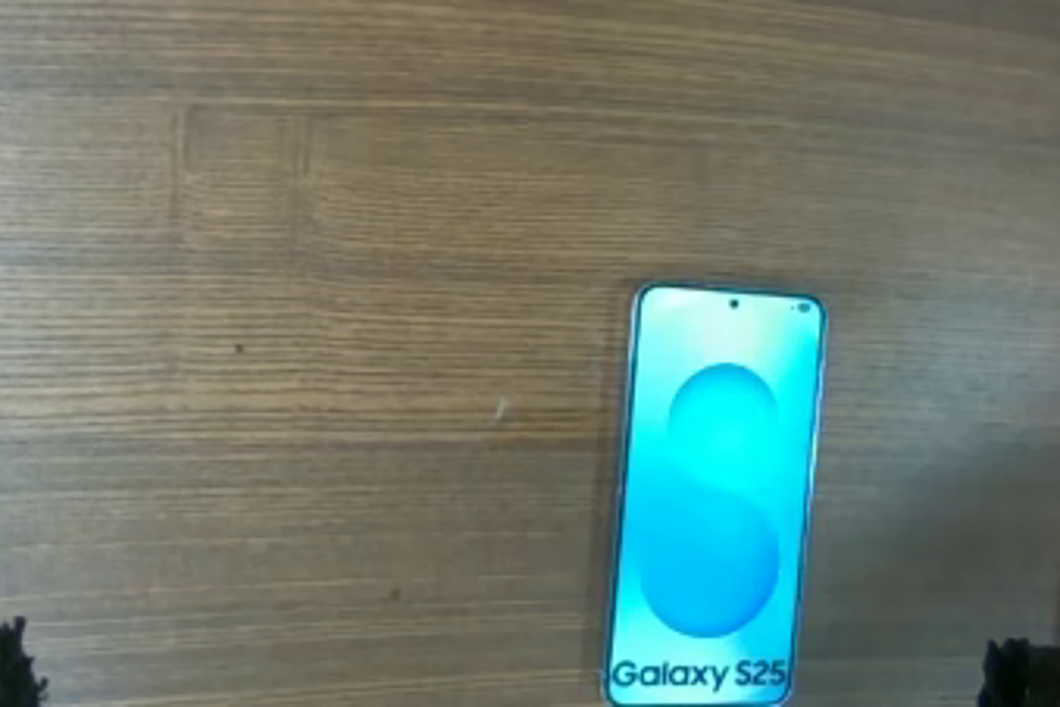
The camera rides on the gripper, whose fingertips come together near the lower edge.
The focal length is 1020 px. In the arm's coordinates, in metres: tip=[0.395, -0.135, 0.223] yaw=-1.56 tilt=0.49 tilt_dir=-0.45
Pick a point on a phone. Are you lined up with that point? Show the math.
Phone: at (726, 367)
Going straight down, the gripper lands at: (358, 422)
Offset right in the image ≈ 0.124 m
Offset up in the image ≈ 0.018 m
Image right, in the arm's axes = (cos(yaw), sin(yaw)) = (cos(-1.56), sin(-1.56)) = (0.011, -1.000)
Image up, in the arm's axes = (-sin(yaw), cos(yaw)) = (1.000, 0.011)
Move = offset right × image right + offset up × image up = 0.124 × (0.011, -1.000) + 0.018 × (1.000, 0.011) = (0.019, -0.124) m
Goal = tip + move = (0.395, -0.135) + (0.019, -0.124) = (0.414, -0.259) m
Length of the move = √(0.019² + (-0.124)²) = 0.125 m
Lined up (within 0.02 m)? 0.125 ≥ 0.02, so no
